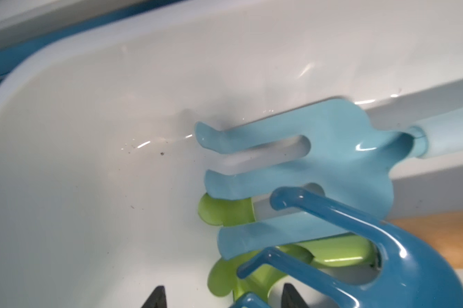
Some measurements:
Q1. Where does the blue hand rake at (398, 290) sit, left or right, with respect to the gripper?
A: right
B: left
A1. A

Q2. Where is the blue hand rake at (398, 290) vertically relative to where my hand is pointing, in the wrist camera image, in cm?
A2. Down by 0.2 cm

